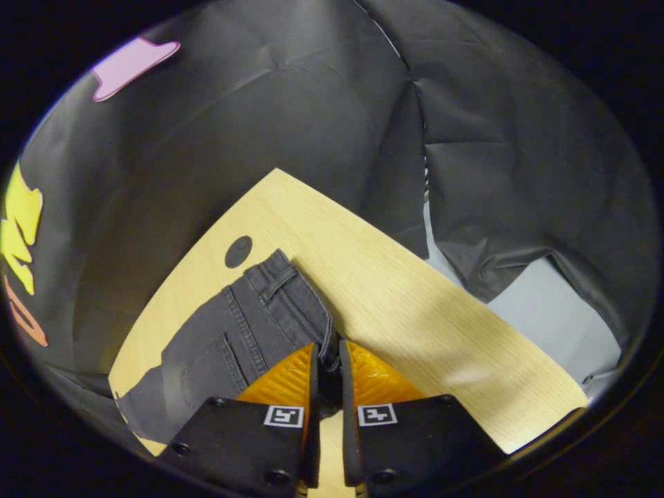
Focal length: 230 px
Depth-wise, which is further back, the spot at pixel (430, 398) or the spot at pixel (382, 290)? The spot at pixel (382, 290)
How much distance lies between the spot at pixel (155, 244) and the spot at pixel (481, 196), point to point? 880 mm
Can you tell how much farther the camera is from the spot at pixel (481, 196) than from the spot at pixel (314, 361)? 464 mm
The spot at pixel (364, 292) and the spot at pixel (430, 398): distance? 110 mm
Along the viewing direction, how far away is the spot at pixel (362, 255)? 190 mm
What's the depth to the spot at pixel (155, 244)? 341 mm
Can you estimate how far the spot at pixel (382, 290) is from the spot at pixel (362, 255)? 42 mm
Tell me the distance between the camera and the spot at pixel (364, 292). 168 mm
